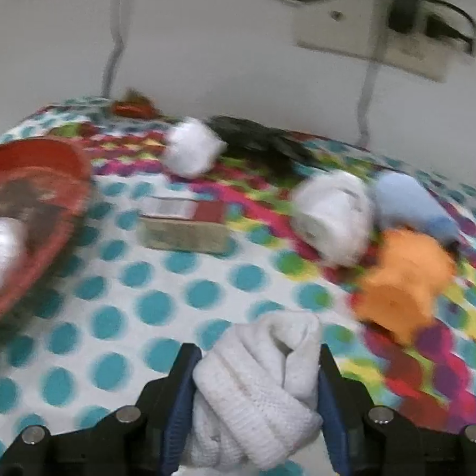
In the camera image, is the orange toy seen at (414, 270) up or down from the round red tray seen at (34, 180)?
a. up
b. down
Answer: b. down
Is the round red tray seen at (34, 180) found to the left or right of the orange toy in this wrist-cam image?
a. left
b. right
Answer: a. left
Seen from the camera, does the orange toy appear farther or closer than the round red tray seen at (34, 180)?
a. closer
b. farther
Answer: a. closer
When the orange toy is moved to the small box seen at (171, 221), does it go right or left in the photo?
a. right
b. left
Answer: b. left
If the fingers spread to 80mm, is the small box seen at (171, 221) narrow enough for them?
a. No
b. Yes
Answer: b. Yes
